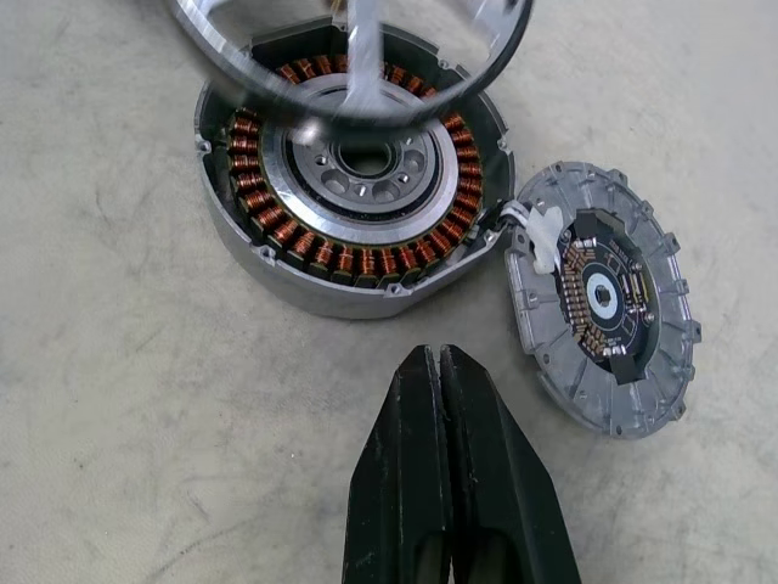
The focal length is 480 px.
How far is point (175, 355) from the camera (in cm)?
10.0
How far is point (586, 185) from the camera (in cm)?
12.5
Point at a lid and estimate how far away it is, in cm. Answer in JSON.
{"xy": [609, 329], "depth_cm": 12.1}
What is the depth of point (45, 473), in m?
0.086
